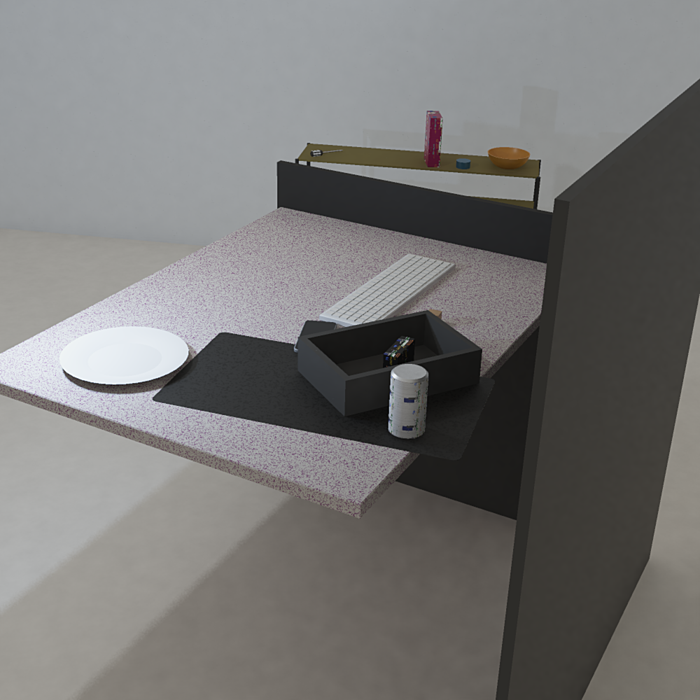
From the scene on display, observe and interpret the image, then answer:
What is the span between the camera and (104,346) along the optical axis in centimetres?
218.1

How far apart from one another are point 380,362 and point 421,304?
1.034ft

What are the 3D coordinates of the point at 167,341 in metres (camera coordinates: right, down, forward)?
(-0.376, -0.018, 2.192)

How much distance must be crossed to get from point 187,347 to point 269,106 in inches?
100.80

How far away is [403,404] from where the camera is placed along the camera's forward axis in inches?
73.19

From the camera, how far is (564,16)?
4147 millimetres

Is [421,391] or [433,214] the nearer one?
[421,391]

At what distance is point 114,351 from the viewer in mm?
2161

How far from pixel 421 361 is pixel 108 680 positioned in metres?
1.089

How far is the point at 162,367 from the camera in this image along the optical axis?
209.1cm

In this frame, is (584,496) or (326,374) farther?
(326,374)

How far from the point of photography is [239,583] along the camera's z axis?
8.985ft

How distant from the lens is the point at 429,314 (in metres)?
2.192

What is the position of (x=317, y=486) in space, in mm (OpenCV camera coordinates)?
(-54, 226, 1756)

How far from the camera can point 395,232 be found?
2835 millimetres

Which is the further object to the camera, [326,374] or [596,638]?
[596,638]

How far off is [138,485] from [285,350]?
1.120m

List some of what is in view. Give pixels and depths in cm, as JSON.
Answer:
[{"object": "plate", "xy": [124, 355], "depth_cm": 214.9}, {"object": "can", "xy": [408, 401], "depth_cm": 185.5}]
